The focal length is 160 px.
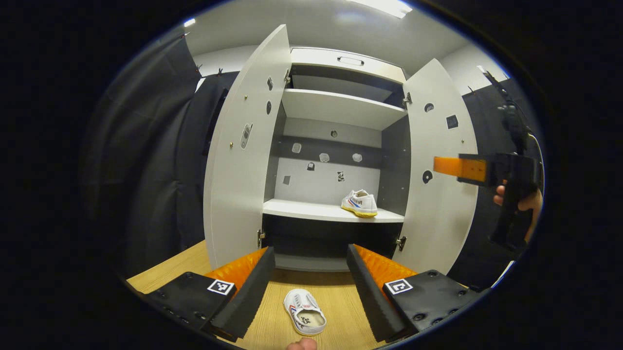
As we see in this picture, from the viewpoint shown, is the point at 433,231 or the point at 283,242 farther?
the point at 283,242

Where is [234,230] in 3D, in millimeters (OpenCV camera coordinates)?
(-131, 102, 231)

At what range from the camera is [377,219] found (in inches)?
16.34

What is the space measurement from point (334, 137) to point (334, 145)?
42mm

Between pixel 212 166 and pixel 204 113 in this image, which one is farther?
pixel 204 113

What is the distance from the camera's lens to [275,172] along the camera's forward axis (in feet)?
2.145

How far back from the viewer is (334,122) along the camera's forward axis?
0.687 metres

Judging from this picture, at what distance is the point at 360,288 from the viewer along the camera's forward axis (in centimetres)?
8.1

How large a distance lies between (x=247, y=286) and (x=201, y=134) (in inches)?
40.90

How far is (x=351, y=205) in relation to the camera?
47.8 cm

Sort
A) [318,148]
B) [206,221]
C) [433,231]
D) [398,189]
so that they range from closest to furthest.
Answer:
1. [206,221]
2. [433,231]
3. [398,189]
4. [318,148]

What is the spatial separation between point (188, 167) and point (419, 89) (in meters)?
1.198

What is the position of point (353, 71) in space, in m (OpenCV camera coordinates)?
(0.164, -0.465, 0.446)

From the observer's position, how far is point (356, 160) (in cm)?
70.3

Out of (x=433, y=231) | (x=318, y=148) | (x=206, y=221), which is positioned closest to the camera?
(x=206, y=221)

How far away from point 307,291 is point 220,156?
1.720 ft

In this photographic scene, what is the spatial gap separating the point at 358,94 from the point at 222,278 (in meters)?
0.813

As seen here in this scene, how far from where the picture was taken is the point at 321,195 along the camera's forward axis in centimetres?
71.1

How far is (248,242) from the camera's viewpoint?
1.007ft

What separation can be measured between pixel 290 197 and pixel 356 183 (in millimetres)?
316

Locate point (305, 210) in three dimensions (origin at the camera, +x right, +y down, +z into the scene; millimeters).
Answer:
(-15, 113, 472)

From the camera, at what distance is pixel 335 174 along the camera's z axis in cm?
70.6

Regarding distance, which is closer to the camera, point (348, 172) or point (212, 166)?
point (212, 166)
